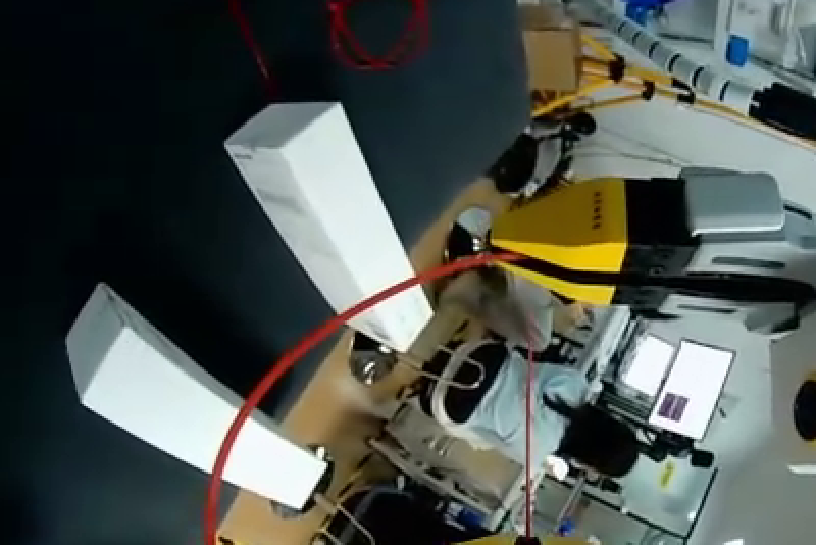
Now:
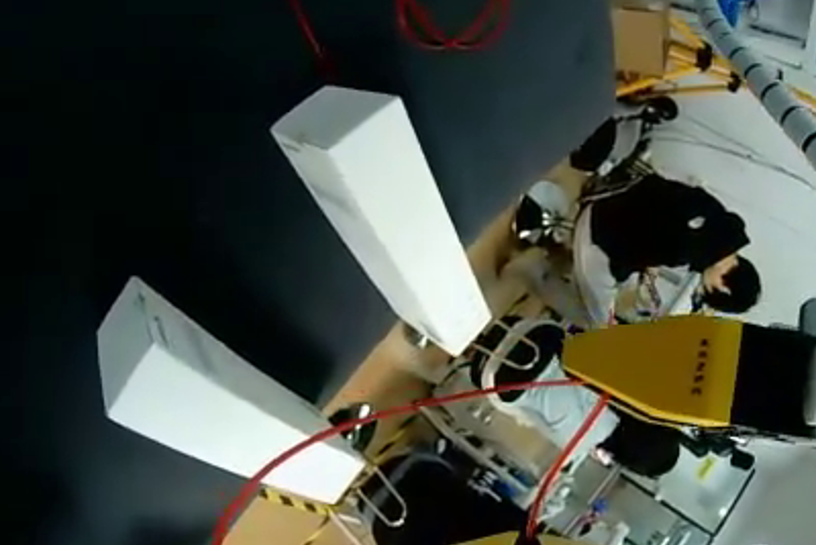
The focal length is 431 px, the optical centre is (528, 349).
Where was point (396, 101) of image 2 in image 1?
[337, 105]
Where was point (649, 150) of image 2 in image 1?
[572, 168]
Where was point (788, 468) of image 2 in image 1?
[746, 458]
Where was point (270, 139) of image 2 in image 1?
[224, 153]
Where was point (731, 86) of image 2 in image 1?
[645, 95]
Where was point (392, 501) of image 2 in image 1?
[360, 536]
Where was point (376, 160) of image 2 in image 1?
[320, 157]
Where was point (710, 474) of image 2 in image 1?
[673, 480]
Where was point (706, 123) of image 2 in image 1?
[625, 133]
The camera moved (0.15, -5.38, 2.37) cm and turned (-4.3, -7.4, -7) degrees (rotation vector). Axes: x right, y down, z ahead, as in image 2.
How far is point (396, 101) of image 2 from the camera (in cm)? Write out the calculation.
In image 1: (337, 105)
Lens distortion: too large to triangulate
Depth by eye: about 23.4 cm
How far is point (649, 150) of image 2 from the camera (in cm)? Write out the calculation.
In image 1: (572, 168)
Lens distortion: too large to triangulate
Depth by eye: about 256.8 cm
